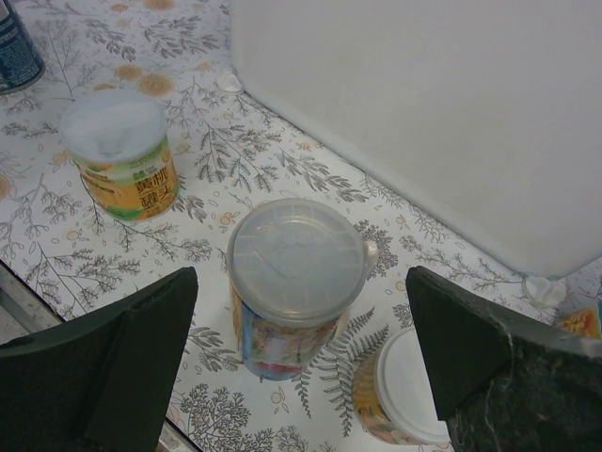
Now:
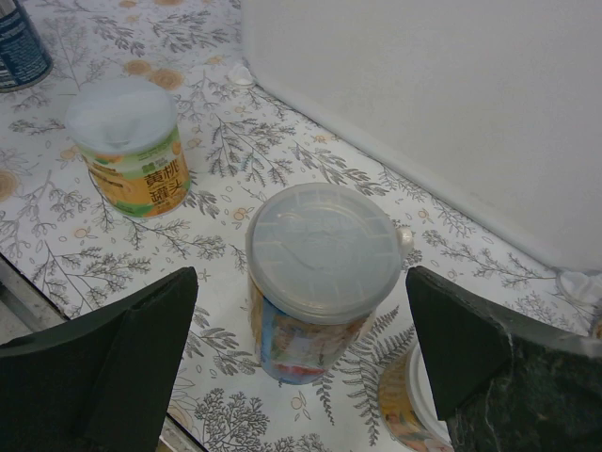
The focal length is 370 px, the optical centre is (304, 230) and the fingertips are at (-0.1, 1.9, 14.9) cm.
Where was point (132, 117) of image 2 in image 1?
[123, 127]
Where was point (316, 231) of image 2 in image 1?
[290, 243]
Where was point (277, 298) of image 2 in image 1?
[255, 303]
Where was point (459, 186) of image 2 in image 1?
[434, 195]
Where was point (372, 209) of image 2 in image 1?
[343, 223]
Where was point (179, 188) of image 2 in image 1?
[168, 193]
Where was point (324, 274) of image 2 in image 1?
[297, 283]
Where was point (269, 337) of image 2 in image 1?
[249, 337]
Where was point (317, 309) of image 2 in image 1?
[289, 314]
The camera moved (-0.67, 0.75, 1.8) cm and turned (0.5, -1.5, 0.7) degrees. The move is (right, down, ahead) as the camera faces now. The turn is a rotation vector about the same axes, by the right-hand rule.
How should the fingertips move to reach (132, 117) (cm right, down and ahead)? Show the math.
Match in image 1: (123, 127)
Lens distortion: small
Without the rotation = (123, 127) rotated by (-0.5, 1.5, -0.7) degrees = (134, 134)
Disparity in y = 134 - 117 = 17 px
Pixels from centre = 134 - 230 = -96 px
Depth = (focal length · move down - pixels from centre · move ahead) / disparity = (370 · 0.75 - (-96) · 1.8) / 17 = (277.5 - (-172.8)) / 17 = 450.3 / 17 = 26.5 cm
Right of the camera ≈ -12.5 cm
Down from the camera ≈ -8.2 cm
From the fingertips = (right, down, depth) - fingertips = (-12.5, -8.2, 26.5) - (-0.1, 1.9, 14.9) = (-12.4, -10.1, 11.6) cm
Is that point where the fingertips would close? no
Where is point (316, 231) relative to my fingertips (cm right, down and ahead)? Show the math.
Match in image 1: (290, 243)
Lens distortion: small
Without the rotation = (290, 243) rotated by (-0.5, 1.5, -0.7) degrees = (300, 246)
Disparity in x = 300 - 316 = -16 px
Pixels from centre = 300 - 304 = -4 px
Depth = (focal length · move right - pixels from centre · move ahead) / disparity = (370 · (-0.67) - (-4) · 1.8) / (-16) = (-247.9 - (-7.2)) / (-16) = -240.7 / (-16) = 15.0 cm
Right of the camera = (x - centre x) · depth / focal length = (316 - 304) · 15.0 / 370 = 0.5 cm
Down from the camera = (y - centre y) · depth / focal length = (231 - 230) · 15.0 / 370 = 0.0 cm
From the fingertips = (right, down, depth) - fingertips = (0.5, 0.0, 15.0) - (-0.1, 1.9, 14.9) = (0.6, -1.9, 0.1) cm
Is that point where the fingertips would close? maybe
